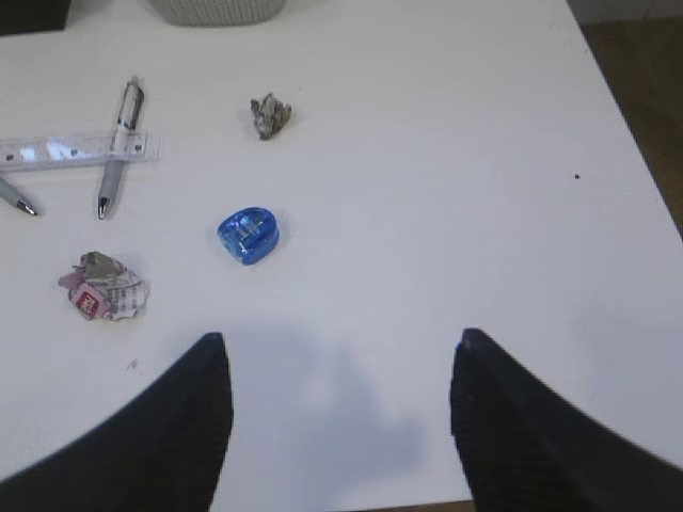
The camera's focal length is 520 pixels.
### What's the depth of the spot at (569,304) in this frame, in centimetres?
The range from the camera to the spot at (569,304) is 35.4 cm.

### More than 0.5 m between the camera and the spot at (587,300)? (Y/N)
N

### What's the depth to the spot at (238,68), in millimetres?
The estimated depth of the spot at (238,68) from the camera is 479 mm.

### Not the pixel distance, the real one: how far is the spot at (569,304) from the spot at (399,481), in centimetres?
The real-world distance between the spot at (569,304) and the spot at (399,481) is approximately 16.1 cm.

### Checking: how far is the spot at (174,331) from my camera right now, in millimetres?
In camera coordinates, the spot at (174,331) has a depth of 351 mm.

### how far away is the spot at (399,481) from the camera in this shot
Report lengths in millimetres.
The distance from the camera to the spot at (399,481) is 304 mm.

